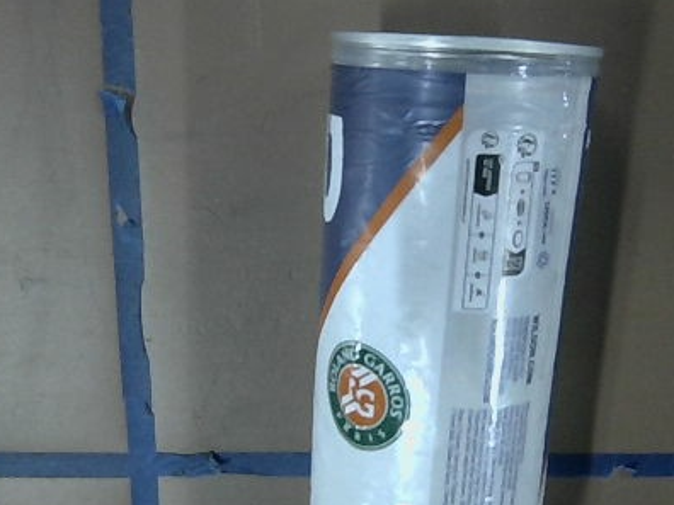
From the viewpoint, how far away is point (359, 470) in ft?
0.72

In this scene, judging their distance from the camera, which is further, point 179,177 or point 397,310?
point 179,177

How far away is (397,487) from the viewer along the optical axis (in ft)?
0.71

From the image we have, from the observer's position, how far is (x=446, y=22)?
0.25 meters

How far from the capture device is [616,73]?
25.4 cm

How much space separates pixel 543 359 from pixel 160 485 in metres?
0.16

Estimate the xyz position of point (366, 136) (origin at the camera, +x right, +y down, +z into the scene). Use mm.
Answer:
(8, -29, 199)

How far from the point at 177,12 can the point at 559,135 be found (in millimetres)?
131

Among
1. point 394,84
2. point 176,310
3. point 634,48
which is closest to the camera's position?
point 394,84

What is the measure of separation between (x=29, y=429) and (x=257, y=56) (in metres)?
0.16

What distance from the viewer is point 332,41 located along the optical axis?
0.25 m

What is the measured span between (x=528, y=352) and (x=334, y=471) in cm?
6.6

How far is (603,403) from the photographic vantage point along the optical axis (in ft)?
0.93

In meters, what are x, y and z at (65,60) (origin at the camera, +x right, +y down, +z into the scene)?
(-0.087, -0.062, 0.259)

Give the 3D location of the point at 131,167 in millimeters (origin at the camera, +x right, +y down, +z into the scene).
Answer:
(-68, -28, 267)

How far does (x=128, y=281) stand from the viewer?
10.89 inches

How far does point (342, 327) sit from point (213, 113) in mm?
91

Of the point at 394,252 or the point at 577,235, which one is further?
the point at 577,235

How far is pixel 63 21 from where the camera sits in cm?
25.6

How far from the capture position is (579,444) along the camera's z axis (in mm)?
288

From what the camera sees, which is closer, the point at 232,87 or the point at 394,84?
the point at 394,84

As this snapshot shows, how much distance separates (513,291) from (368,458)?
0.06 m

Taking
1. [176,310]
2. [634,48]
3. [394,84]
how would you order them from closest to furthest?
[394,84], [634,48], [176,310]
